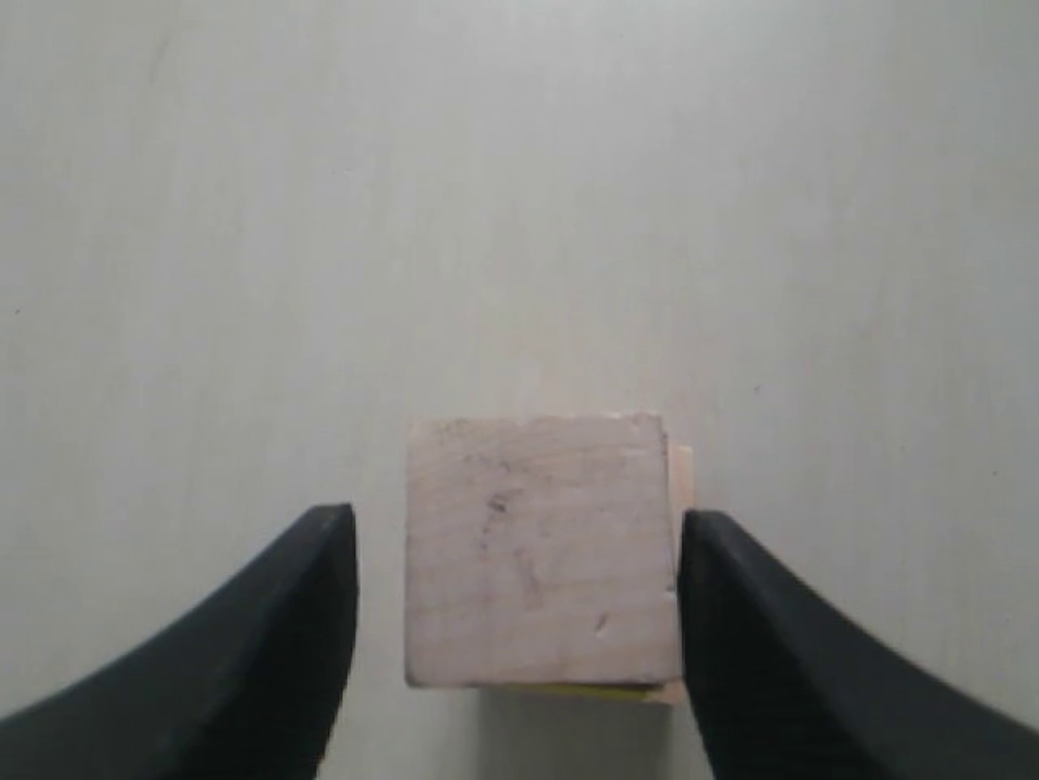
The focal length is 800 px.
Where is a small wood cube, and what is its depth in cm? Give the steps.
Pixel: (543, 548)
Edge pixels: (407, 551), (673, 549)
Size in the image = sqrt((673 - 407)^2 + (551 - 549)^2) = 266 px
Real size: about 4.0 cm
Distance = focal length * real size / size in the image = 800 * 4.0 / 266 = 12.0 cm
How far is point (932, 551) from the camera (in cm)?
32.8
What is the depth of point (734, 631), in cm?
9.5
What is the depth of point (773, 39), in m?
0.41
